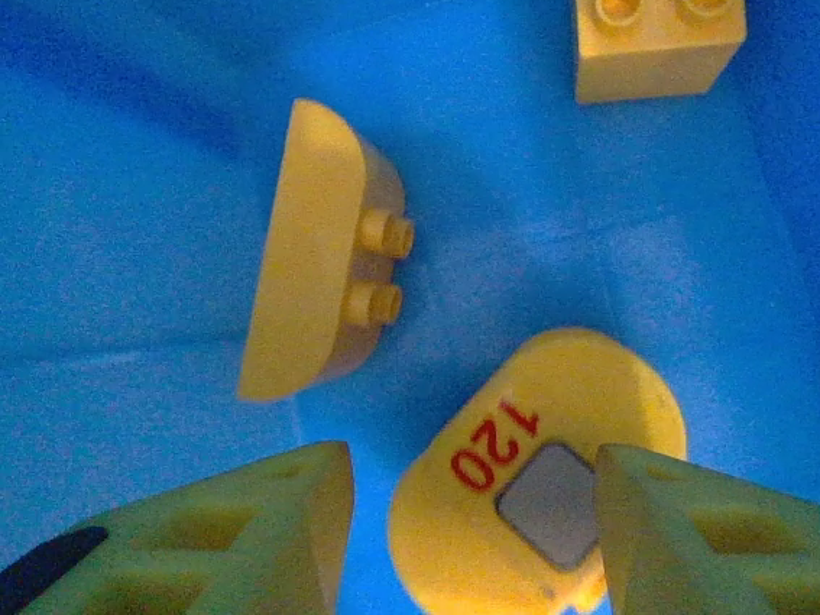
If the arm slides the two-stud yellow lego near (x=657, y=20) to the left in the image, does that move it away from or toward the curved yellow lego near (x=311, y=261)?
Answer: toward
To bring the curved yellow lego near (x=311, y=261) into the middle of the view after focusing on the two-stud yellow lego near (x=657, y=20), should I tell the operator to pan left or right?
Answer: left
